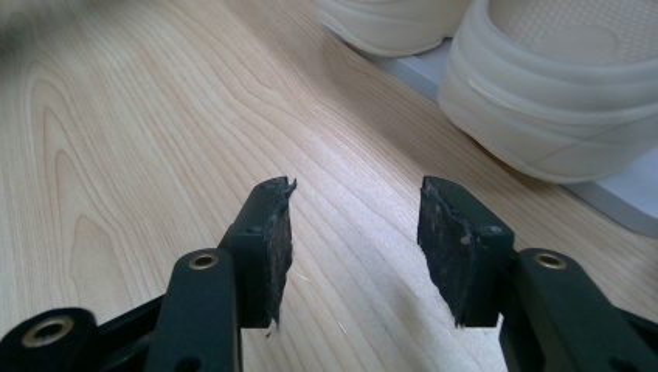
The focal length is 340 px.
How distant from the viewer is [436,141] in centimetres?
17.4

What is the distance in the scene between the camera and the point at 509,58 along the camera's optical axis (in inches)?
4.37

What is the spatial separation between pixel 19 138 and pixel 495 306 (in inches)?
11.28

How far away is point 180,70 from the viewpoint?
0.234m

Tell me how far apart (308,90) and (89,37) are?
0.204 m

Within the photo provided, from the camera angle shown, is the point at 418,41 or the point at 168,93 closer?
the point at 418,41

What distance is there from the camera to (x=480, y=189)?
157 mm

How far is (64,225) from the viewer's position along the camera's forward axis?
0.178 meters

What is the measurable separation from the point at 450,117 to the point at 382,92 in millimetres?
60

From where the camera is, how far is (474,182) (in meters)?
0.159

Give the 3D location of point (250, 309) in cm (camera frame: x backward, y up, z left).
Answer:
(-7.6, -2.8, 1.7)

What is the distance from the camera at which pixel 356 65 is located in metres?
0.212

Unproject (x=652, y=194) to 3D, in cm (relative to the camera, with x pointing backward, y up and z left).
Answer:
(-13.3, -0.4, -12.9)

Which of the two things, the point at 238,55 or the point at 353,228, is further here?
the point at 238,55

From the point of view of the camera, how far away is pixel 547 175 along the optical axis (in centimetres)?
13.0

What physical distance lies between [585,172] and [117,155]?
0.236 metres

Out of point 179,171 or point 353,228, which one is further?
point 179,171

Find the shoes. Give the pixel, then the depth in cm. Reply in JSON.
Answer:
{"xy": [543, 93], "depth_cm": 10.9}
